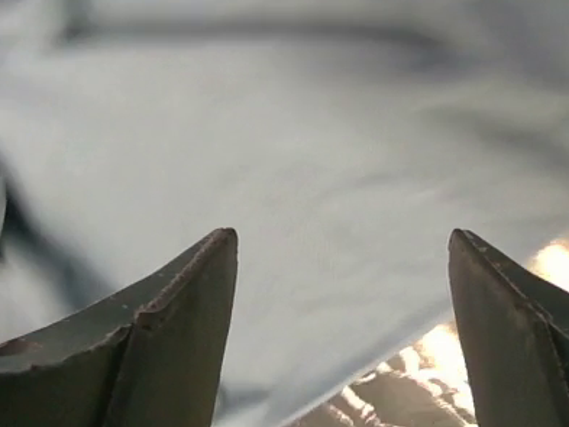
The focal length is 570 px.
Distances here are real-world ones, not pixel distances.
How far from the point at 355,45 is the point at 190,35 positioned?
0.282 feet

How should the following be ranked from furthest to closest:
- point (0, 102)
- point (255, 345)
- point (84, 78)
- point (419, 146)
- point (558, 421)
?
point (0, 102)
point (255, 345)
point (84, 78)
point (419, 146)
point (558, 421)

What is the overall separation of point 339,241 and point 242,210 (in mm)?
56

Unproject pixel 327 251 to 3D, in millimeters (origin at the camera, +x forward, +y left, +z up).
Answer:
(284, -22, -18)

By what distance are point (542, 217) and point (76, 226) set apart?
0.938ft

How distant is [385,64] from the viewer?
0.743 feet

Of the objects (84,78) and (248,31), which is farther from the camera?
(84,78)

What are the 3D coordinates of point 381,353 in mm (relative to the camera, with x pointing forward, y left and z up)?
(295, -51, -72)

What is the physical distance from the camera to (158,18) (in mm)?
276

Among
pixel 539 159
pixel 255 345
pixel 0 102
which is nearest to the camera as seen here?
pixel 539 159

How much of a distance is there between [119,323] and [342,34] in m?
0.17

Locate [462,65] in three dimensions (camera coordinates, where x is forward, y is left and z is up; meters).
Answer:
(0.211, -0.069, 0.057)

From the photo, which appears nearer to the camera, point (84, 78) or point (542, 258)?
point (542, 258)

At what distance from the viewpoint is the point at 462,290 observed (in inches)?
5.20

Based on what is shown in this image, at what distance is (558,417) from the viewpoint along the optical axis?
0.07m

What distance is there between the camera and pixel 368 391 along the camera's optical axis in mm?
313

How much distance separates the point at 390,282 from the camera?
0.27m

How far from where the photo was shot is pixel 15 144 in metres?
0.38

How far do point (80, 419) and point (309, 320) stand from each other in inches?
9.79

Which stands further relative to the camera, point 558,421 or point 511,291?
point 511,291

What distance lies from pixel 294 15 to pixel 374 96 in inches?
1.92

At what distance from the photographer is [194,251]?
0.435 ft

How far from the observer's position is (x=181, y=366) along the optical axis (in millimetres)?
105
